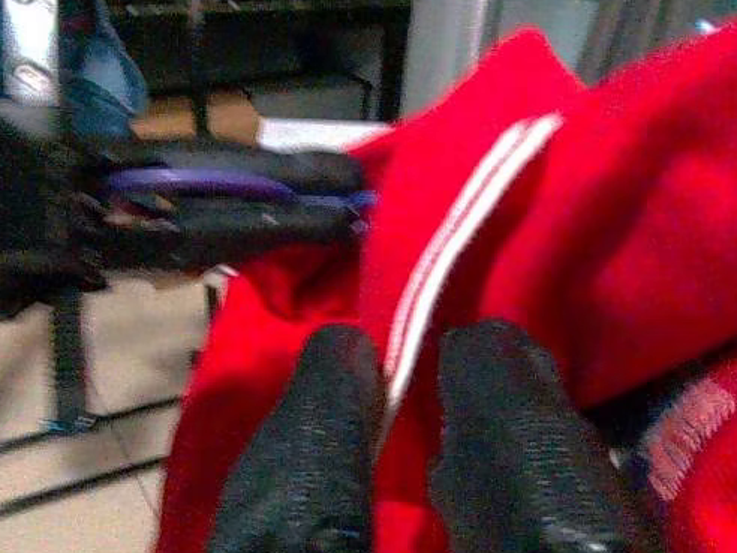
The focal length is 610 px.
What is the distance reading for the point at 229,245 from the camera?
16.8cm

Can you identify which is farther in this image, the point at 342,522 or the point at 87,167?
the point at 87,167

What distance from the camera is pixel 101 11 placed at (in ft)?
2.756

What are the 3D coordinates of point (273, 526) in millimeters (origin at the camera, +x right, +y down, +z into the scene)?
(-9, 24, 57)

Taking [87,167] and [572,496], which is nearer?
[572,496]

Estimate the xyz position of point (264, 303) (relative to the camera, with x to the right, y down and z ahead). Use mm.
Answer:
(-39, 10, 223)

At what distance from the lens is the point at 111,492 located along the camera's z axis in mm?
944

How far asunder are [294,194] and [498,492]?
0.417ft

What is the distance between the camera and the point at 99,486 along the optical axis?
3.120ft

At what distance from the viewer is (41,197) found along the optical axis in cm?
14.3

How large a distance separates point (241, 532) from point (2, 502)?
3.523 feet

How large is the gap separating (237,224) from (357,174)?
0.128ft

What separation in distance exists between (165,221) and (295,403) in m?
0.109

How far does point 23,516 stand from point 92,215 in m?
0.956

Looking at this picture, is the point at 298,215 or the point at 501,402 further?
the point at 298,215

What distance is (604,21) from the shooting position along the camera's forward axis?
1.163m

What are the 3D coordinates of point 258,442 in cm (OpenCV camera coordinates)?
(-1.2, 1.9, 6.7)

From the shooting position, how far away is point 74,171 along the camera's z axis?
149 millimetres

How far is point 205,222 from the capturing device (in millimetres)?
165

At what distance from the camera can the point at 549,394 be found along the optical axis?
2.87 inches

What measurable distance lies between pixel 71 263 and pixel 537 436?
0.128 meters
